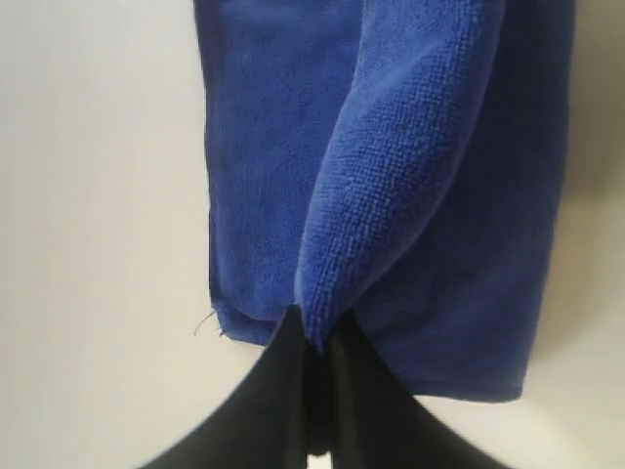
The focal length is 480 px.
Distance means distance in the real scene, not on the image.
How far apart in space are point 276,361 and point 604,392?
0.560ft

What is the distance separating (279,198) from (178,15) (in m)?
0.152

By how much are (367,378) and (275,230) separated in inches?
6.66

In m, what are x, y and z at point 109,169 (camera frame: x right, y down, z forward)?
(-0.149, -0.032, 0.359)

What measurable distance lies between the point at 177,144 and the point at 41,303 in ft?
0.671

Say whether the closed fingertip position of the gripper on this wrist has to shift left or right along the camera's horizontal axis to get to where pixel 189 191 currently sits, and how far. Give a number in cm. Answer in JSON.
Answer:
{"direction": "left", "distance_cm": 8.1}

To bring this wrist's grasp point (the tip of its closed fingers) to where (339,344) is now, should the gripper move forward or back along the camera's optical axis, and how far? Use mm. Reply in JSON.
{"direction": "back", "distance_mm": 25}

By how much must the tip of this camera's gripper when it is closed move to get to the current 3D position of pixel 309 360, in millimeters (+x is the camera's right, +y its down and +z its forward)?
(-2, -3, -24)

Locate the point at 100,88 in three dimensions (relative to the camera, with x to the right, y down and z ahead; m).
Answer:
(-0.157, -0.093, 0.361)

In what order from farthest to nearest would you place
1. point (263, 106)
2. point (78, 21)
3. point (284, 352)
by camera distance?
point (78, 21)
point (263, 106)
point (284, 352)

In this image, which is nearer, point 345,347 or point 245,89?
point 345,347

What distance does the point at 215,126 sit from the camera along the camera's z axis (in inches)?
10.88

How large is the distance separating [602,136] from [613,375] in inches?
3.77

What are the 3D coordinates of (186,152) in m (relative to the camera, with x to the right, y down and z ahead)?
(-0.081, -0.039, 0.314)

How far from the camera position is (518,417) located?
8.41 inches

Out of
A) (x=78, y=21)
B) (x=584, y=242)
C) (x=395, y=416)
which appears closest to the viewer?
(x=395, y=416)

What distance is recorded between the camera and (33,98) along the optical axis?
407mm

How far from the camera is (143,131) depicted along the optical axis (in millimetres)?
338

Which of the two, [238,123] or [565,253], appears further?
[238,123]

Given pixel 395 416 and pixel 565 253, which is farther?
pixel 565 253

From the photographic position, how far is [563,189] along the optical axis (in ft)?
0.661

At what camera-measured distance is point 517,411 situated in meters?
0.214

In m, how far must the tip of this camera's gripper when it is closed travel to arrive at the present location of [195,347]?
0.220

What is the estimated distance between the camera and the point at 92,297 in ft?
1.223

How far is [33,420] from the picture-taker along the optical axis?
416 millimetres

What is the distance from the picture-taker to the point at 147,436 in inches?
13.45

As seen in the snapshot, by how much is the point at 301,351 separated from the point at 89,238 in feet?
1.075
